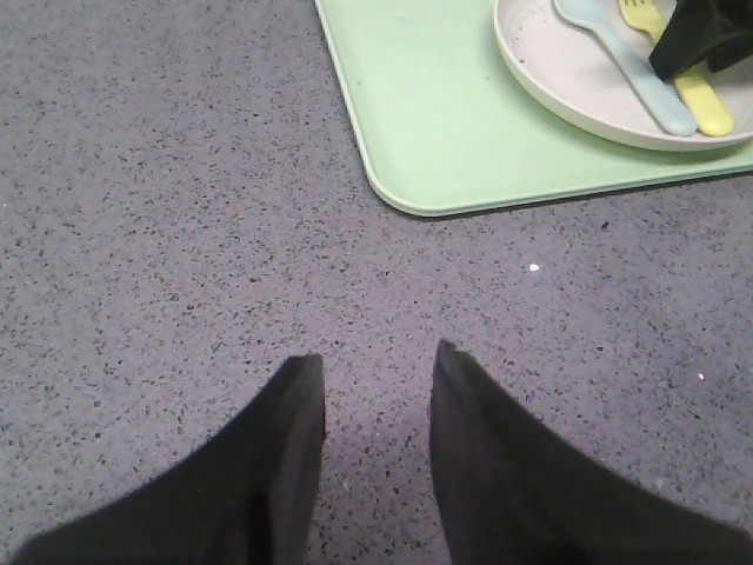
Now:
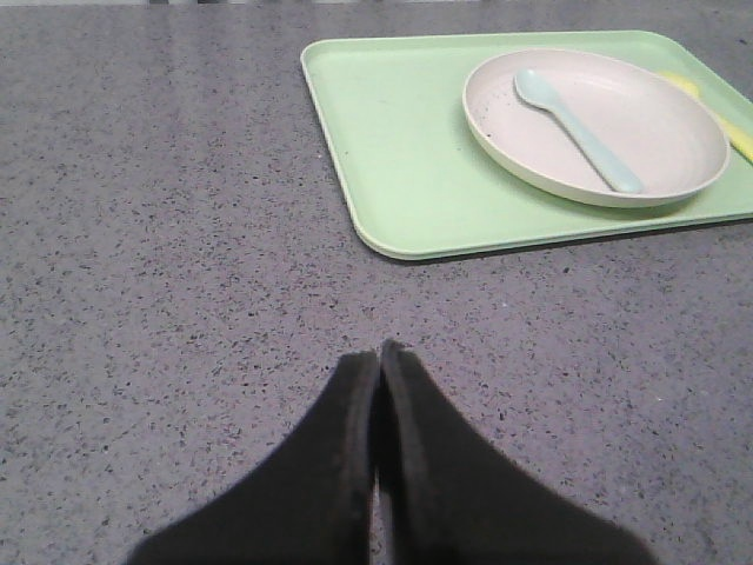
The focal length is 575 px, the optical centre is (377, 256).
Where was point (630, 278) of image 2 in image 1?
[676, 234]
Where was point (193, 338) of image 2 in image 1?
[190, 308]
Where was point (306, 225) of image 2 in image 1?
[313, 173]
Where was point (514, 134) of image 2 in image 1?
[551, 59]
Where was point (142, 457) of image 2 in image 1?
[137, 446]
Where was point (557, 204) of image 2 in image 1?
[597, 145]
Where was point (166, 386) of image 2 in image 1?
[161, 365]
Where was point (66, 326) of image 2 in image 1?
[50, 295]
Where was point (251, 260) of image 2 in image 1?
[252, 216]
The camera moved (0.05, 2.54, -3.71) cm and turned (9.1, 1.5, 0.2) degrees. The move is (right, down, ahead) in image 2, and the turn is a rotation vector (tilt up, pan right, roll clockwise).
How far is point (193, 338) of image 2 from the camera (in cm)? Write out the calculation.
In image 1: (190, 308)
Lens distortion: small
Corrected for the turn = (190, 308) rotated by (-9.1, -1.5, -0.2) degrees = (168, 404)
Disparity in y = 404 - 338 = 66 px
Pixels from centre = 404 - 256 = 148 px
Depth = (focal length · move down - pixels from centre · move ahead) / disparity = (575 · 2.54 - 148 · (-3.71)) / 66 = (1460.5 - (-549.08)) / 66 = 2009.58 / 66 = 30.4 cm
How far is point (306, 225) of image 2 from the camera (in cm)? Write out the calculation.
In image 1: (313, 173)
Lens distortion: small
Corrected for the turn = (313, 173) rotated by (-9.1, -1.5, -0.2) degrees = (298, 265)
Disparity in y = 265 - 225 = 40 px
Pixels from centre = 265 - 256 = 9 px
Depth = (focal length · move down - pixels from centre · move ahead) / disparity = (575 · 2.54 - 9 · (-3.71)) / 40 = (1460.5 - (-33.39)) / 40 = 1493.89 / 40 = 37.3 cm
